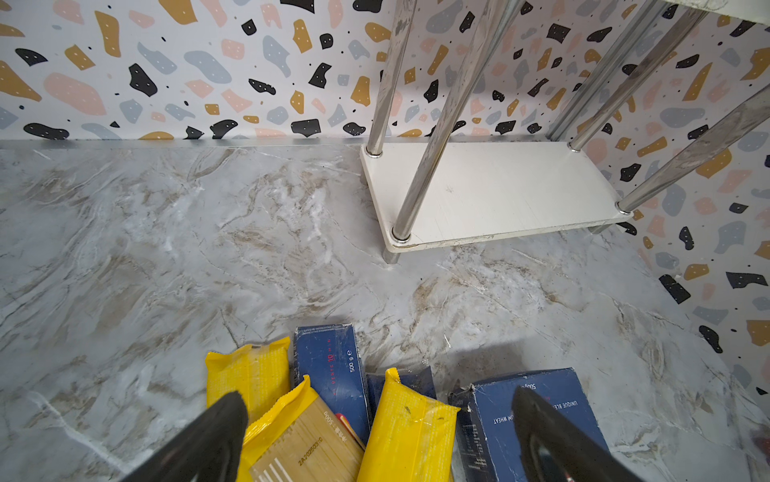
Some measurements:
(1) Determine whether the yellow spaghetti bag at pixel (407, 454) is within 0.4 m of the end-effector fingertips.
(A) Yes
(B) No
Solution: A
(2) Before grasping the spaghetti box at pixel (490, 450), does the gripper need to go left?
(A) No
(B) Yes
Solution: A
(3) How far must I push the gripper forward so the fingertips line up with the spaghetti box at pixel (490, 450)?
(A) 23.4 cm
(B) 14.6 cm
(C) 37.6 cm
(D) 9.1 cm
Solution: D
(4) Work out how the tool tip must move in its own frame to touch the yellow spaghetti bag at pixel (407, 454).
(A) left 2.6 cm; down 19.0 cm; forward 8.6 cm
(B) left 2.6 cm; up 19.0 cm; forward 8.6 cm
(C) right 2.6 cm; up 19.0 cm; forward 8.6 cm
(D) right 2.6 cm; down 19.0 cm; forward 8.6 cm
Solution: D
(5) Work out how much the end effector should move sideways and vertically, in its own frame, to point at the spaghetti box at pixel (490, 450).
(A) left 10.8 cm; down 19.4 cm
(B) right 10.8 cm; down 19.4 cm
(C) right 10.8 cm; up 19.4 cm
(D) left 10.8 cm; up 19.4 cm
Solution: B
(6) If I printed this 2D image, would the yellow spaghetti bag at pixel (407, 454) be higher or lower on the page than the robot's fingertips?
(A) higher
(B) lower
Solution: B
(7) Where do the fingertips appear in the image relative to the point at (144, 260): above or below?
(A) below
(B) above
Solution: A
